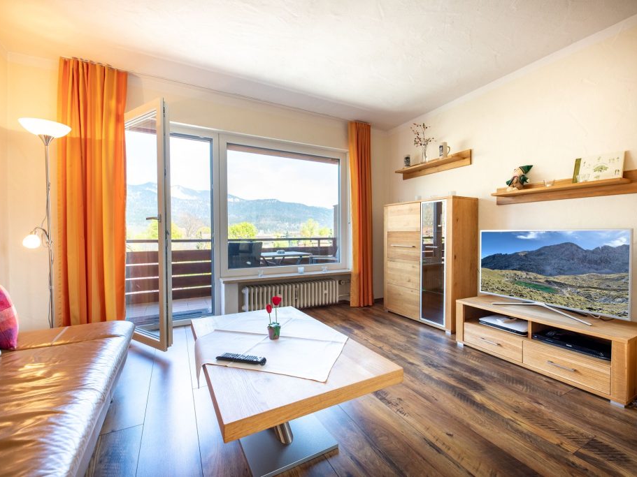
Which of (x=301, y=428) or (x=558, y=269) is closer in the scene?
(x=301, y=428)

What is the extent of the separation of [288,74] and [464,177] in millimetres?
2164

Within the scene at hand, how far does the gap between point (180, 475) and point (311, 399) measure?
28.2 inches

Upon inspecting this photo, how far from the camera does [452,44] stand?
229 cm

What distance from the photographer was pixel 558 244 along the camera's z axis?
2.11 meters

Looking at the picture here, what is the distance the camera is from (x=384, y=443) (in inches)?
54.8

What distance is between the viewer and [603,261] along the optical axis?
1.88 metres

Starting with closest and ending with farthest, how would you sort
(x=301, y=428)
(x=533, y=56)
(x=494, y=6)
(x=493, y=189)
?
1. (x=301, y=428)
2. (x=494, y=6)
3. (x=533, y=56)
4. (x=493, y=189)

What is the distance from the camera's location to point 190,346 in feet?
8.71

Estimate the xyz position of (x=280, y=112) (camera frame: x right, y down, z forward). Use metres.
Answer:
(-0.45, -1.54, 3.53)

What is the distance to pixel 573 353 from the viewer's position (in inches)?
74.0

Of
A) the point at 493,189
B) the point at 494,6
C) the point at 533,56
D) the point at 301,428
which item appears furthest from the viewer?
the point at 493,189

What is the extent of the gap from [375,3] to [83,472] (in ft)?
9.17

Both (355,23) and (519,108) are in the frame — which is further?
(519,108)

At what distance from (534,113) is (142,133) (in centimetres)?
354

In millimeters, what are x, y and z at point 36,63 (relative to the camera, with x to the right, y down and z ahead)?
(-2398, -1492, 2523)

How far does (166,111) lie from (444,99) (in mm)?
2871

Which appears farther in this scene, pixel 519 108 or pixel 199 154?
pixel 199 154

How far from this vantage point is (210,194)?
3.32m

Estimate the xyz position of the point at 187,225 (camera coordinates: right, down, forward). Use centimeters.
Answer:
(-146, -15, 327)

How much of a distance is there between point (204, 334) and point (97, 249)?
5.48 ft

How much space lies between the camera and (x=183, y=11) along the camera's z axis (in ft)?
6.61

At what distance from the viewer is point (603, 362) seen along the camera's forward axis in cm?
175
